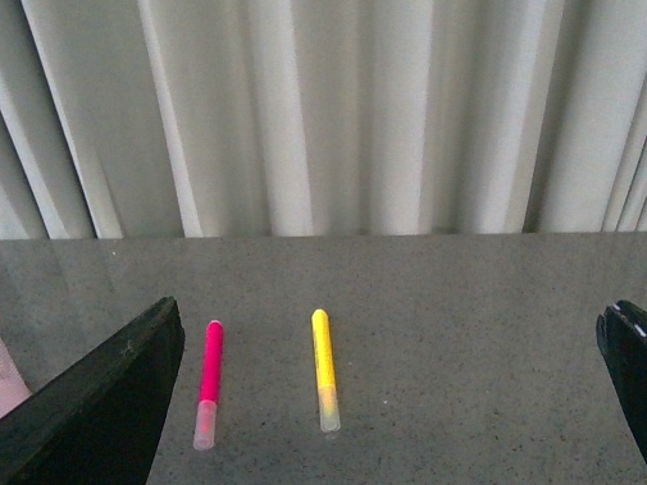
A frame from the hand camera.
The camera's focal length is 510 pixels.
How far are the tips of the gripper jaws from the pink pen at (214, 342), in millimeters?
Around 415 millimeters.
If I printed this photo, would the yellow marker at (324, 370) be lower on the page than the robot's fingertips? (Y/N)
Y.
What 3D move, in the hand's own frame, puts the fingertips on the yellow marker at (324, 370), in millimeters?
Left 24 millimeters; down 286 millimeters; forward 238 millimeters.
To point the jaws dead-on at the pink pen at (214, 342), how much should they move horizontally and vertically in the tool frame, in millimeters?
Left 129 millimeters; down 286 millimeters.
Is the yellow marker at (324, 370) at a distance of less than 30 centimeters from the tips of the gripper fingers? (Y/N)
N.
